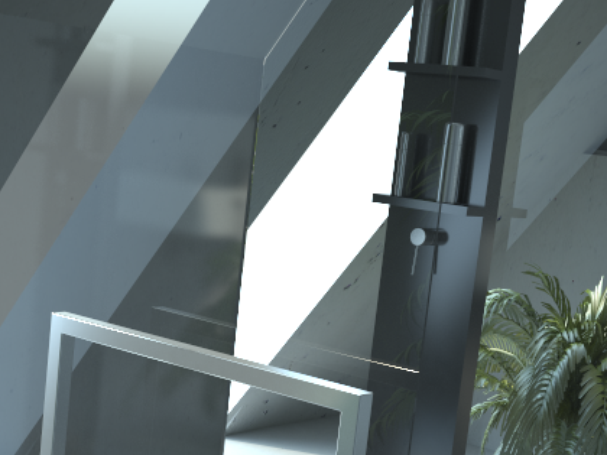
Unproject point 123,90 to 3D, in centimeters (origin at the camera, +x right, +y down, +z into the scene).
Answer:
(-30, -23, 216)

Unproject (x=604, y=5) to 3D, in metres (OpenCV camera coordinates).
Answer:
(0.63, -0.46, 2.71)

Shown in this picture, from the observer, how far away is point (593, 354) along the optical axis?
2711 mm

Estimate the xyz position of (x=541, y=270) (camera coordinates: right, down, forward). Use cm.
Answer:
(52, 10, 279)

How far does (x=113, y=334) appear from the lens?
199 centimetres

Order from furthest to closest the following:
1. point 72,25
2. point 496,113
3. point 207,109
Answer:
point 496,113
point 72,25
point 207,109

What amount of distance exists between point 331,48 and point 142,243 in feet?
1.60

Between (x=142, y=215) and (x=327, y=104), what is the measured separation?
0.42 m

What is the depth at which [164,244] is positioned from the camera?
210 cm

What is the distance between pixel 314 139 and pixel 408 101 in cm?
17

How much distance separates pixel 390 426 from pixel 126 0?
854 millimetres

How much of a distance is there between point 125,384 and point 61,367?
0.13 m

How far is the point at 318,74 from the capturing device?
1.91 m

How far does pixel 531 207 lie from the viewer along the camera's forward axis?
9.22ft

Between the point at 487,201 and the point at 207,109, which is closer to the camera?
the point at 207,109

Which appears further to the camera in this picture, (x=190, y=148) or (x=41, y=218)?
(x=41, y=218)

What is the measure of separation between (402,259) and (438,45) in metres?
0.30

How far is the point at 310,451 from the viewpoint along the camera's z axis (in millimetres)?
1909

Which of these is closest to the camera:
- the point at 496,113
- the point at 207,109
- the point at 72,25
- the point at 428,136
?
the point at 428,136

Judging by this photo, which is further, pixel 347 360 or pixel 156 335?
pixel 156 335

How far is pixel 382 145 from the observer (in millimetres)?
1833

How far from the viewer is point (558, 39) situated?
2.78 metres

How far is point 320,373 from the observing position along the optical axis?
1.90 m
